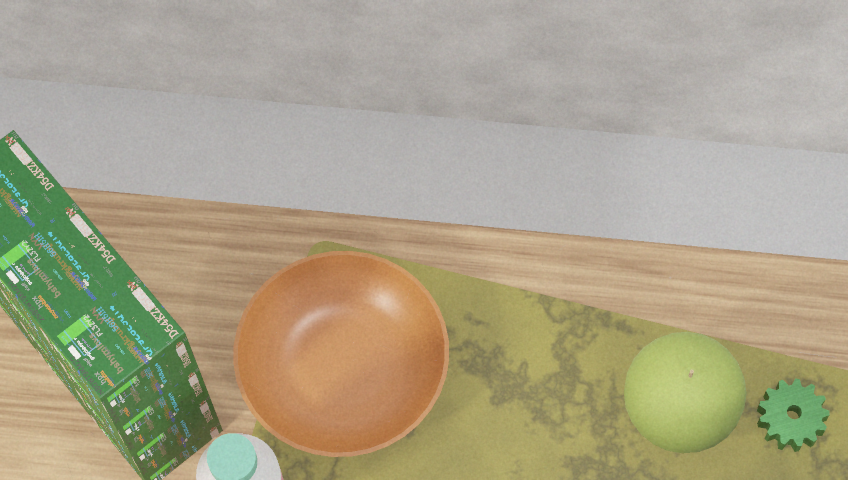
The real-world distance between the bowl at pixel (341, 353) and the gear at pixel (797, 404) is approximately 0.31 m.
Checking the bowl at pixel (341, 353) against the box at pixel (97, 322), the farther from the camera turns out to be the bowl.
The direct distance between the box at pixel (97, 322) and the surface at (369, 314) works out to 0.27 m.
The distance from the camera to the gear at pixel (797, 404) is 1.45 m.
The distance separating the surface at (312, 346) and the surface at (800, 417) is roughly 0.33 m.
The picture puts the surface at (312, 346) at a depth of 1.49 m.
